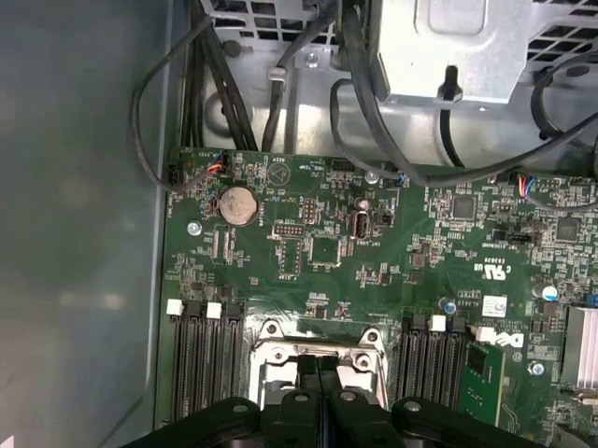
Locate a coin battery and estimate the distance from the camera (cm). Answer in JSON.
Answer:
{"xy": [236, 203], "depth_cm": 19.7}

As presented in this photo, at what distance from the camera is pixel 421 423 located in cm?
10.1

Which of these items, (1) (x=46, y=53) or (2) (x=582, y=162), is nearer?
(1) (x=46, y=53)

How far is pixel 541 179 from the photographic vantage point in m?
0.20

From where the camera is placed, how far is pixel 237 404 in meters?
0.11

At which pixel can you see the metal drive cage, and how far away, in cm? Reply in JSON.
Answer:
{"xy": [457, 46], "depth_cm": 11.8}

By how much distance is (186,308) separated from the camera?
0.19 meters

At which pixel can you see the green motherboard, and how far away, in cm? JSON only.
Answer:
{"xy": [375, 270], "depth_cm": 20.4}

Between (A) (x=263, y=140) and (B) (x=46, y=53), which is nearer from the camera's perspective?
(B) (x=46, y=53)

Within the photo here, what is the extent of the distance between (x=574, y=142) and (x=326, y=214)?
5.35 inches

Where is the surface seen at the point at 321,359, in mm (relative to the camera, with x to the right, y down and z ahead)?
(10, 54, 153)

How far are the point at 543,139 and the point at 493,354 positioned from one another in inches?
5.00

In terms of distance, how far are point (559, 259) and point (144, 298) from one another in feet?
0.74

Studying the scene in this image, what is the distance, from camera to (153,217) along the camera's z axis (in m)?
0.19

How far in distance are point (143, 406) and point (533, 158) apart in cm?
24.0

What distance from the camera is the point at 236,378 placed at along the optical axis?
0.20 metres

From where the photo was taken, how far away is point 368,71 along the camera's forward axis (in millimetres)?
129

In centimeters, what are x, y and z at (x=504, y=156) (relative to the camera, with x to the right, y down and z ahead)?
(12.0, -4.2, 21.4)

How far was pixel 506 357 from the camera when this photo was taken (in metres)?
0.20

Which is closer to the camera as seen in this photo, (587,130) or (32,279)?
(32,279)
